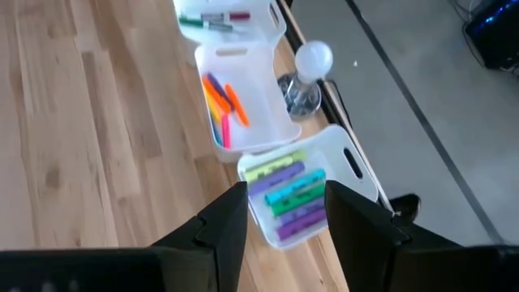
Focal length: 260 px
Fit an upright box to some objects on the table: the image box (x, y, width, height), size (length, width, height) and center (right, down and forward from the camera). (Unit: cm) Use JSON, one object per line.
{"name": "white plastic bin", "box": [195, 42, 107, 120], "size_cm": [20.9, 13.6, 7.7], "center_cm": [-2.8, -7.6, 45.5]}

